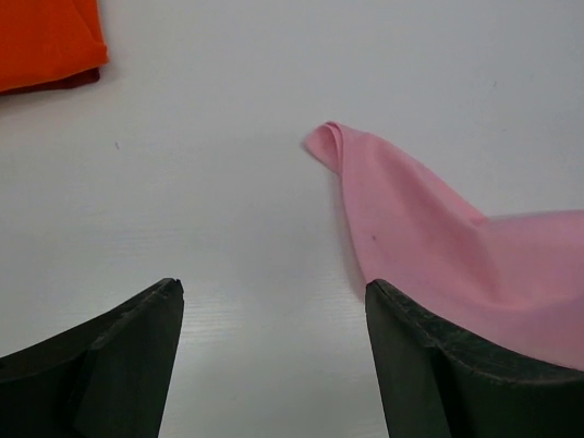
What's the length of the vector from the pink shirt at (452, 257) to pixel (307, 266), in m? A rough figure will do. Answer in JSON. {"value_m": 0.13}
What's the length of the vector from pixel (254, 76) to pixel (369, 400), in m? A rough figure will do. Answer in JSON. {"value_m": 0.30}
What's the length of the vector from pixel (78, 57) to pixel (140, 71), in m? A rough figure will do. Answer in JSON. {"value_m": 0.05}
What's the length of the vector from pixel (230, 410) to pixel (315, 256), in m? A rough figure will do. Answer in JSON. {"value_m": 0.14}
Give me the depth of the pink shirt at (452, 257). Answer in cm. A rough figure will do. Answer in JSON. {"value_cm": 37}
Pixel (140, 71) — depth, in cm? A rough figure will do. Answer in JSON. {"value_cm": 39}
